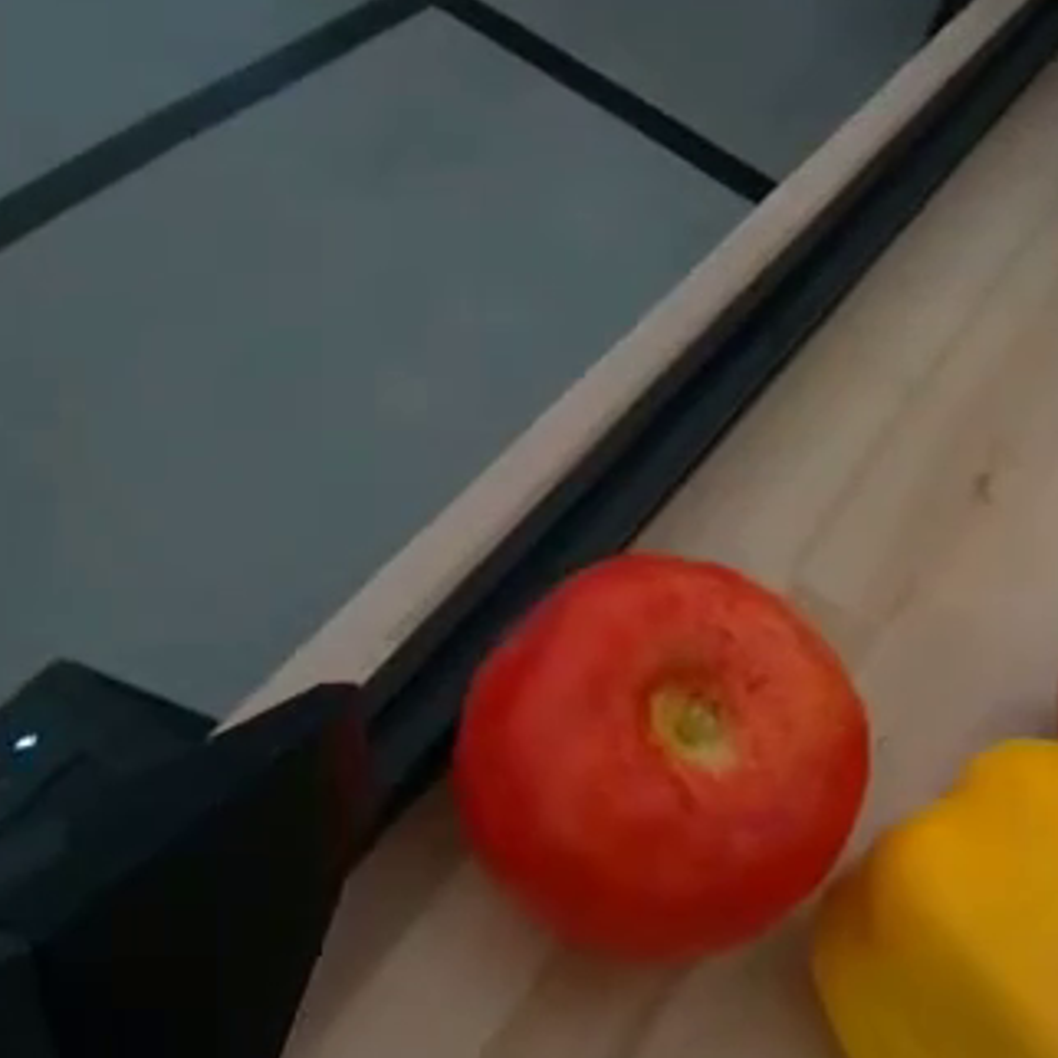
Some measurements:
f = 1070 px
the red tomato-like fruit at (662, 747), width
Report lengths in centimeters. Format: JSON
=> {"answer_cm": 6.4}
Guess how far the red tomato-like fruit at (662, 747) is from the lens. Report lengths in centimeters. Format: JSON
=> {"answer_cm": 16.6}
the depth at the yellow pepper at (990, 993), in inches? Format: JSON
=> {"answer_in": 6.3}
